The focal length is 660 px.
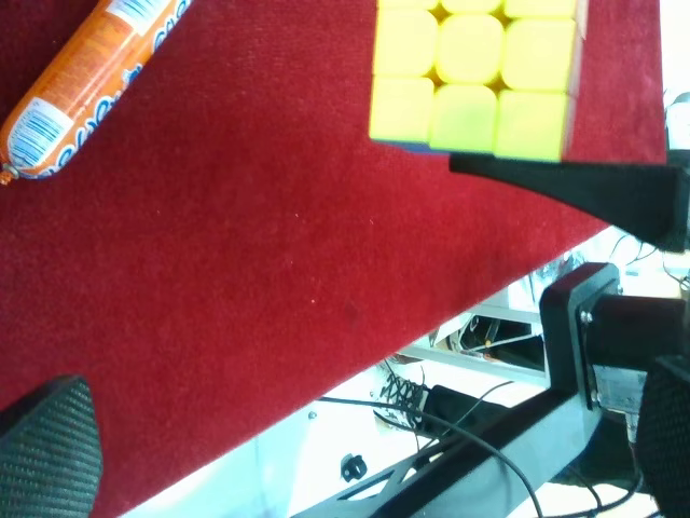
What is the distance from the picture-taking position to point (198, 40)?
0.346 meters

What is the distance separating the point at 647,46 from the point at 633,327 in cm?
39.3

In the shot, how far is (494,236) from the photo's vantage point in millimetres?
562

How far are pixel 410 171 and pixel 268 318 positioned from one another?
0.527 ft

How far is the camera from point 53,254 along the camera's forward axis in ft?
0.979

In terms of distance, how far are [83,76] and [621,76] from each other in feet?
2.016

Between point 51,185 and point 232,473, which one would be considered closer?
point 51,185

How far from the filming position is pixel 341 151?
42.4cm

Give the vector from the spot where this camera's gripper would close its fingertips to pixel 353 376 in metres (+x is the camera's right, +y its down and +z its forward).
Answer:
(-0.001, 0.051, 0.327)

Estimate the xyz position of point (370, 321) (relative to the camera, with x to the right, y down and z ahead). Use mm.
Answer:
(15, 42, 454)

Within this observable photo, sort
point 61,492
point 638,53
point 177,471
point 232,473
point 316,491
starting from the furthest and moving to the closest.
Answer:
point 638,53, point 316,491, point 232,473, point 177,471, point 61,492

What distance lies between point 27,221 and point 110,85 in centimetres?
6.9

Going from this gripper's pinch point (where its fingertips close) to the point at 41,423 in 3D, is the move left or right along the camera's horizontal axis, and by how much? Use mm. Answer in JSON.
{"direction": "left", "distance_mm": 50}

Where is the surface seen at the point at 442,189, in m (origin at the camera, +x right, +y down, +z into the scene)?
(0.072, -0.054, 0.505)

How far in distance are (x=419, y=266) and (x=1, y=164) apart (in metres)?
0.297

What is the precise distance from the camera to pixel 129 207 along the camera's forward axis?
1.060 ft

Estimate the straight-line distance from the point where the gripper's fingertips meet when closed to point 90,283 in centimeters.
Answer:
22.9

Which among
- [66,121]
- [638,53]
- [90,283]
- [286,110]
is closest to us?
[66,121]

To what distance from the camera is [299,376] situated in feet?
1.344

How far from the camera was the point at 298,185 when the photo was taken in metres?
0.399

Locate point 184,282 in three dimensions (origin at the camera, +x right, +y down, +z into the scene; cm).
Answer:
(-8.6, 1.2, 34.7)

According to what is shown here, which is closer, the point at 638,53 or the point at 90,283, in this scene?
the point at 90,283

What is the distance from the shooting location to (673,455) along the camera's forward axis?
0.109 meters

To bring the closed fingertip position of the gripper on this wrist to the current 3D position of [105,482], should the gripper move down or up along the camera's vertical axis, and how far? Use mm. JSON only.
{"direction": "down", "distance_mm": 80}

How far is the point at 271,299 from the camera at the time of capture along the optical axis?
39.0 centimetres

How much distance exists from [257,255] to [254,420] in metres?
0.097
